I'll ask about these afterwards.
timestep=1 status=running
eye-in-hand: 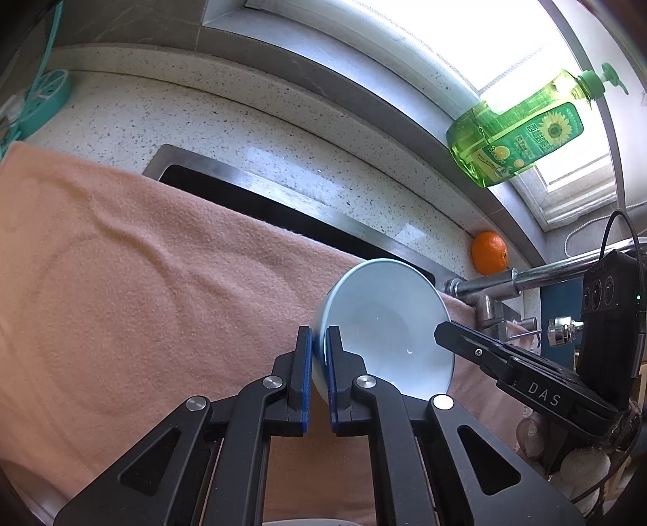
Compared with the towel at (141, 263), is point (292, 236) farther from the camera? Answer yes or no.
Yes.
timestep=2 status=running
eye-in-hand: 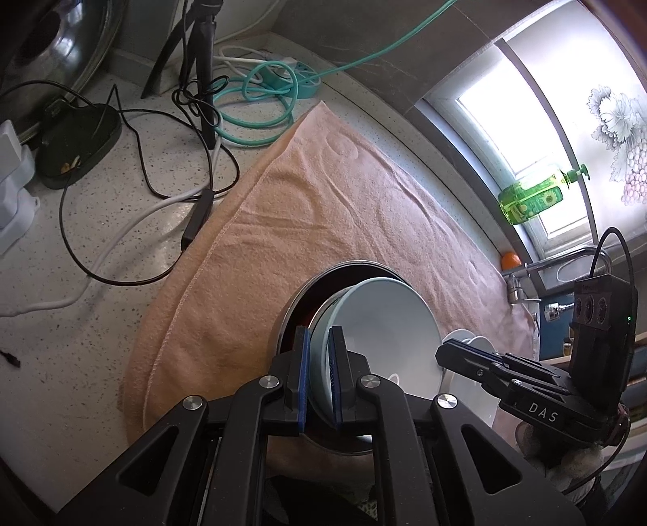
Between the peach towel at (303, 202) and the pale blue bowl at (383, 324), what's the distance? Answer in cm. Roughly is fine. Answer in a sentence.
The vector from the peach towel at (303, 202) to the pale blue bowl at (383, 324) has a length of 15 cm.
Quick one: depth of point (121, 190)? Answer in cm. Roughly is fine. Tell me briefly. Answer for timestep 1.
Point (121, 190) is at a depth of 14 cm.
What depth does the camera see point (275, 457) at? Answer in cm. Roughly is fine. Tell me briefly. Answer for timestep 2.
Point (275, 457) is at a depth of 17 cm.
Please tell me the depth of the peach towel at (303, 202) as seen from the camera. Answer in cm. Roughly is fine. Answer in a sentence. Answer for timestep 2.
Measured from the camera, the peach towel at (303, 202) is 26 cm away.
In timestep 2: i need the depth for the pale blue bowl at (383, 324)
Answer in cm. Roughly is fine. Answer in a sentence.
Along the camera's viewing axis, the pale blue bowl at (383, 324) is 17 cm out.
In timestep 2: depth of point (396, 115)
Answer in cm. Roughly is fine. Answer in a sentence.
Seen from the camera, point (396, 115) lies at a depth of 44 cm.
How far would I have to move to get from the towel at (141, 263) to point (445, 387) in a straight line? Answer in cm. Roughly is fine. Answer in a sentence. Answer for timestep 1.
The distance from the towel at (141, 263) to point (445, 387) is 23 cm.
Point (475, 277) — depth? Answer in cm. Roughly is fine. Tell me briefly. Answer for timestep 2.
The depth at point (475, 277) is 40 cm.
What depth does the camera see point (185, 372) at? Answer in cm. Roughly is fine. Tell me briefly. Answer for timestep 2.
The camera sees point (185, 372) at a depth of 16 cm.
